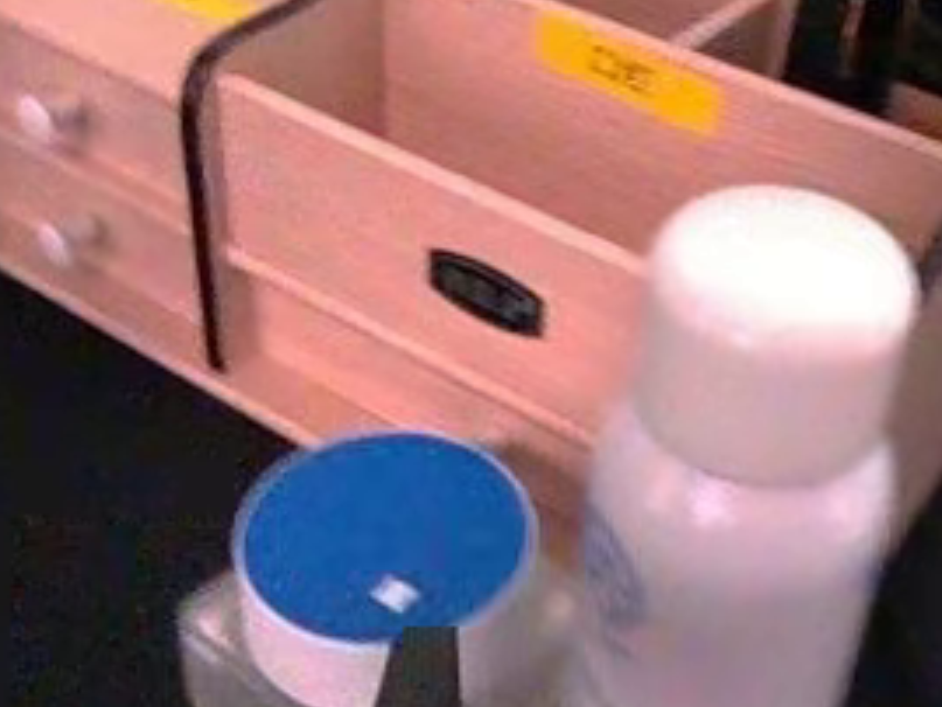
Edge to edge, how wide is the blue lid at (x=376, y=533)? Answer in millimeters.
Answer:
Maybe 52 millimeters.
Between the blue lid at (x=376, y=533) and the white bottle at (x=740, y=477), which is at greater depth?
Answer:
The blue lid is the more distant one.
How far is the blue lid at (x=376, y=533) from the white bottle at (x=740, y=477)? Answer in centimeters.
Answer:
Roughly 9.6 centimeters.
